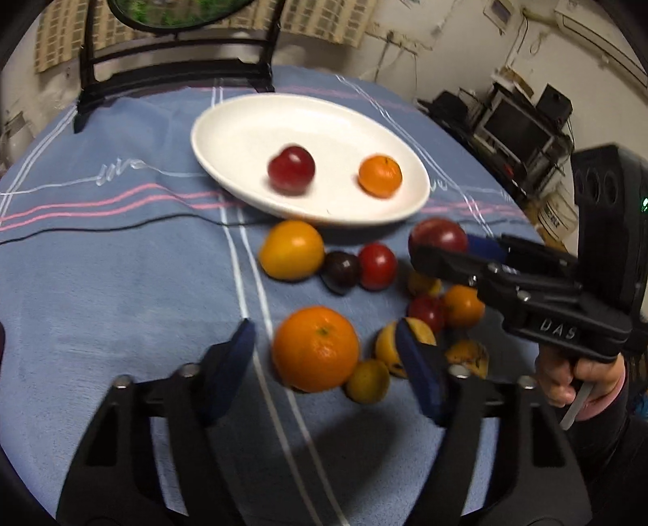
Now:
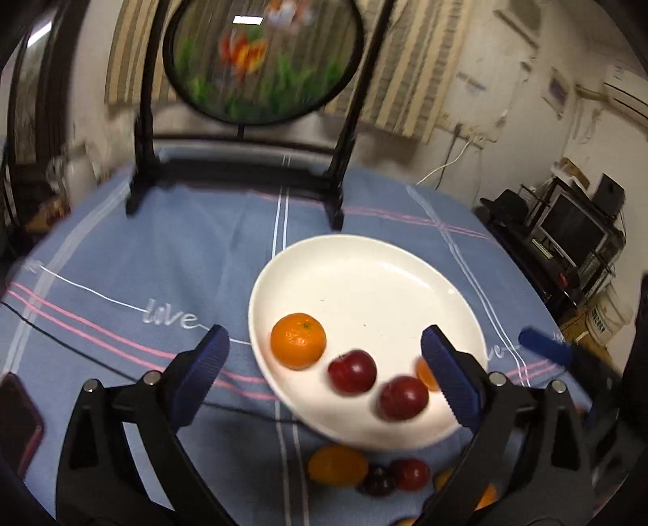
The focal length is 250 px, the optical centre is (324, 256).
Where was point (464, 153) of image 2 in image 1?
[398, 58]
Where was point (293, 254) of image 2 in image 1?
[229, 107]
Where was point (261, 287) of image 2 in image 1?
[201, 125]
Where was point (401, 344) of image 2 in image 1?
[339, 165]
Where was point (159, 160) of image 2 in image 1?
[102, 81]
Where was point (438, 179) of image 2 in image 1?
[372, 81]
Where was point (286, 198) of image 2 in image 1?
[220, 88]
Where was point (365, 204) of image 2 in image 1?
[295, 84]
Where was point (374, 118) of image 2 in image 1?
[303, 29]
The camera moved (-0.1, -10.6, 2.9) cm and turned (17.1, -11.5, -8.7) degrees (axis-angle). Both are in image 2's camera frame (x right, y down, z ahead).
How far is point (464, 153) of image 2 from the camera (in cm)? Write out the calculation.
Match in image 1: (398, 58)
Lens distortion: too large to triangulate
Depth by eye ≈ 103.0 cm
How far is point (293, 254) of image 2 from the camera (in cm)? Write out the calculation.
Match in image 1: (229, 107)
Lens distortion: too large to triangulate
Depth by eye ≈ 27.1 cm
